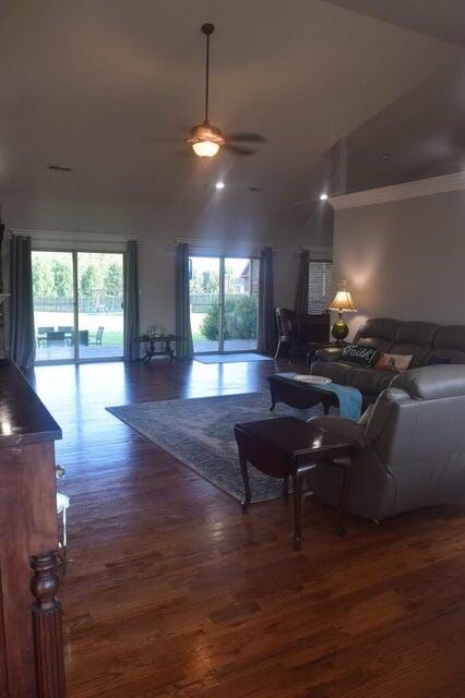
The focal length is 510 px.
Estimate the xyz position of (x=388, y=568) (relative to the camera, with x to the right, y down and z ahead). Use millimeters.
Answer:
(794, 1123, 2617)

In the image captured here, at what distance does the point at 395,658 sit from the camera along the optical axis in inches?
78.5

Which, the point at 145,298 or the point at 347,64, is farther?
the point at 145,298

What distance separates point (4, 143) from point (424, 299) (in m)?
5.54

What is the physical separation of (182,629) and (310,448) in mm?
1095

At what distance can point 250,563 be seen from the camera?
2.67m

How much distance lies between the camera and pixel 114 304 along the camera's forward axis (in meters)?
9.28

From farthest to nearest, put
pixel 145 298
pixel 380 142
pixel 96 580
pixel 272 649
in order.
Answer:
1. pixel 145 298
2. pixel 380 142
3. pixel 96 580
4. pixel 272 649

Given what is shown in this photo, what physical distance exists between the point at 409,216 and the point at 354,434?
4.60m

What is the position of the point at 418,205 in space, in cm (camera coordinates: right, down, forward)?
(238, -184, 657)

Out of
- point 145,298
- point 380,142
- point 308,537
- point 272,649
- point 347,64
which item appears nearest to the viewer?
point 272,649

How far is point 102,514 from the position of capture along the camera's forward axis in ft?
10.5

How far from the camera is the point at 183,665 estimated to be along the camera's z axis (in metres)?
1.95

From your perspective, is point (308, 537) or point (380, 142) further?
point (380, 142)

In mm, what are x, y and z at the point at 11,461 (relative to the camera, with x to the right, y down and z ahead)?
(-622, 318, 1443)

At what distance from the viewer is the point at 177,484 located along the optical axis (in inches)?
145

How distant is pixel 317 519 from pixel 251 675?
1344mm

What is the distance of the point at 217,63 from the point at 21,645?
539 centimetres

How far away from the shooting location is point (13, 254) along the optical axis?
26.5 ft

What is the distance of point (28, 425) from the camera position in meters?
1.50

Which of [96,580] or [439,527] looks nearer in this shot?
[96,580]

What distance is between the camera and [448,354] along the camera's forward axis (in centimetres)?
574

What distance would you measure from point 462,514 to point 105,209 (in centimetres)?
719
